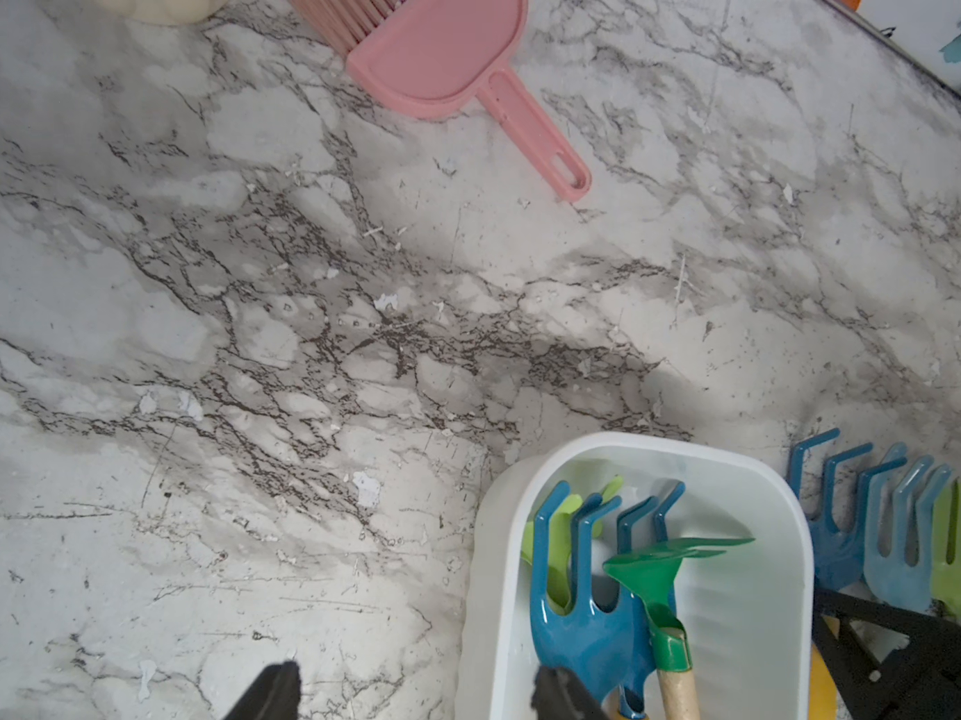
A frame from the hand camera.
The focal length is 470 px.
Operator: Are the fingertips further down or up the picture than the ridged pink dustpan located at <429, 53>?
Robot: Down.
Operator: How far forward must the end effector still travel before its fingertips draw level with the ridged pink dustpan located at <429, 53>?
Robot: 0.238 metres.
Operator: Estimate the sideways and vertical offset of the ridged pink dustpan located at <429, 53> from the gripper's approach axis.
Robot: Right: 0.009 metres / up: 0.140 metres.
